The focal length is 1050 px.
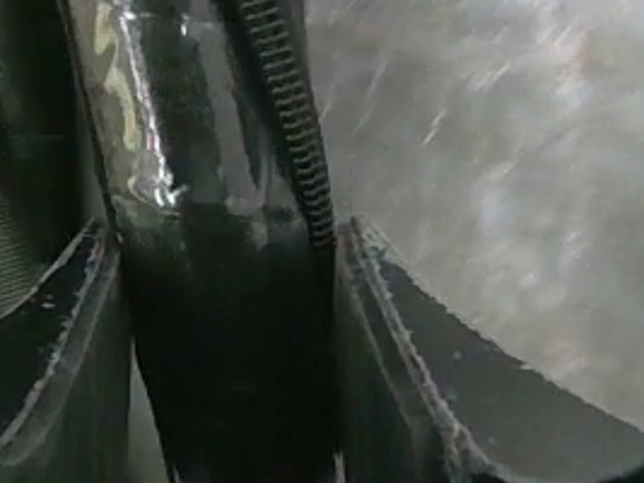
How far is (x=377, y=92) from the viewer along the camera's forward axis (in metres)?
0.250

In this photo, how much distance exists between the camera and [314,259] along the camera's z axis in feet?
0.431

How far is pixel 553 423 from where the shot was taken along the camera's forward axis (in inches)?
3.17

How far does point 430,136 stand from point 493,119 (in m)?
0.016

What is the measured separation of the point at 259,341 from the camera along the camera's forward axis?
13.3 cm

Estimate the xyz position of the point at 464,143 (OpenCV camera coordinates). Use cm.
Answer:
(3.4, -2.4, 25.2)

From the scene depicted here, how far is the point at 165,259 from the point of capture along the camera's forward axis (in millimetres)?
127

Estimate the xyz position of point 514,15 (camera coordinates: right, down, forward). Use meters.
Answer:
(0.046, -0.055, 0.252)

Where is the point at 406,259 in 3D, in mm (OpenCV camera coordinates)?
(20, 4, 253)

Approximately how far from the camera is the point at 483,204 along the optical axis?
254 millimetres

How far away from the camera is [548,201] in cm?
25.5

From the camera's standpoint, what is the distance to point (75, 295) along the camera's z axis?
11.1cm

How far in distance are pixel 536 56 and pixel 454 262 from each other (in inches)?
2.09

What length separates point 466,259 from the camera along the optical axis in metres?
0.254
